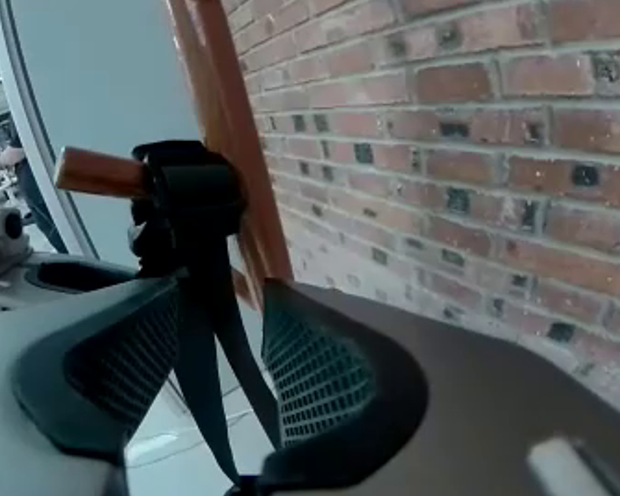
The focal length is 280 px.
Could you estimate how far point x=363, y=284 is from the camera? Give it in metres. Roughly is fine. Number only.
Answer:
0.75
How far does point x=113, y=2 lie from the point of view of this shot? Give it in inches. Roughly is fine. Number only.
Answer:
14
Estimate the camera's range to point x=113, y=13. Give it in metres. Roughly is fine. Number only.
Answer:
0.37
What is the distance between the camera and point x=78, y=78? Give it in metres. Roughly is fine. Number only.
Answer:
0.39
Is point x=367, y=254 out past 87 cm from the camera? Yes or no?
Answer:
No
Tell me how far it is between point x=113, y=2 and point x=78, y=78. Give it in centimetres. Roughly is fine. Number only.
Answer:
21
